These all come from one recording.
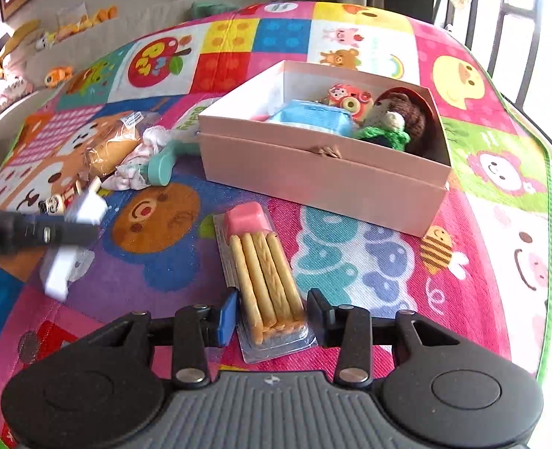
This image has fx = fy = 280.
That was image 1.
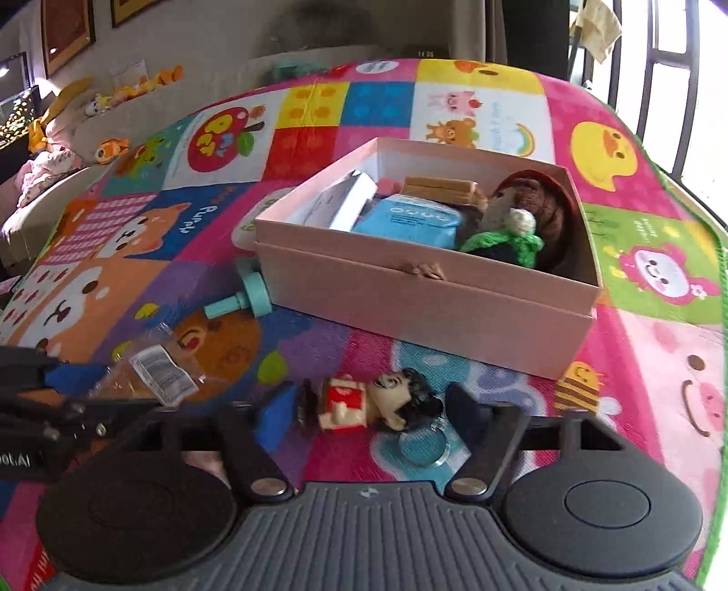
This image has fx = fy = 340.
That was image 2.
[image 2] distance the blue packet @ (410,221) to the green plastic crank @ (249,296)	4.6 inches
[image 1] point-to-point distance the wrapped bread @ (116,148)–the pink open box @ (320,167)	8.0 inches
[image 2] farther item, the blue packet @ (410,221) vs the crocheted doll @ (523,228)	The blue packet
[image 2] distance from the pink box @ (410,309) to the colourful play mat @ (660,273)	11.3 inches
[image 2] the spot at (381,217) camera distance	8.5 inches
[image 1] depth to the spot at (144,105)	16.2 inches
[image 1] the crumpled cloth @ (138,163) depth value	9.6 inches
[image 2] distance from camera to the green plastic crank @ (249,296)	8.3 inches
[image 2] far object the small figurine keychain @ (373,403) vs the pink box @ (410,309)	The pink box
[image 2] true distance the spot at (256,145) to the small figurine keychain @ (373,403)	17.6 inches
